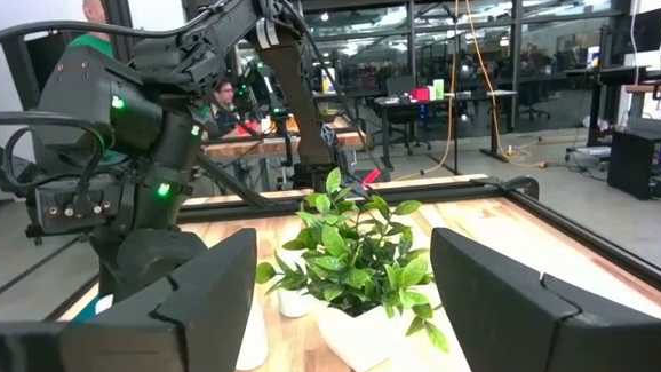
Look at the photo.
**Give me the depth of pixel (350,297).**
0.31 metres

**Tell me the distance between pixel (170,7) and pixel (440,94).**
2.77 metres

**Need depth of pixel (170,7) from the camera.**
3.08 metres

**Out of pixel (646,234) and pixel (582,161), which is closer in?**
pixel (646,234)

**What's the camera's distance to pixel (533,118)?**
4.36 metres

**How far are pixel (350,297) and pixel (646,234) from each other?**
2.92 metres

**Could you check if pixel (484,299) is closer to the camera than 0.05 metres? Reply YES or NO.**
NO

